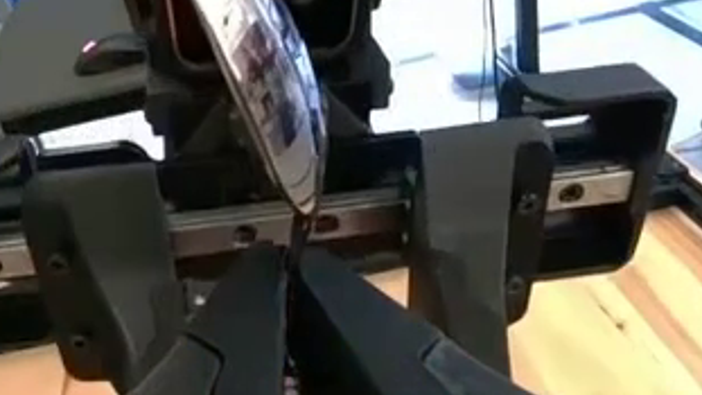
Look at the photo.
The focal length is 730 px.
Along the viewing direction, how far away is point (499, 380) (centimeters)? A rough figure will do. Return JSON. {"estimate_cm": 7}
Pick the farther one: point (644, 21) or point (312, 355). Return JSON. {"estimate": "point (644, 21)"}
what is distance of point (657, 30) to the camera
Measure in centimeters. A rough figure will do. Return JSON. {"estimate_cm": 297}
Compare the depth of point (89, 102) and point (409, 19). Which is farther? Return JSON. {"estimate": "point (409, 19)"}
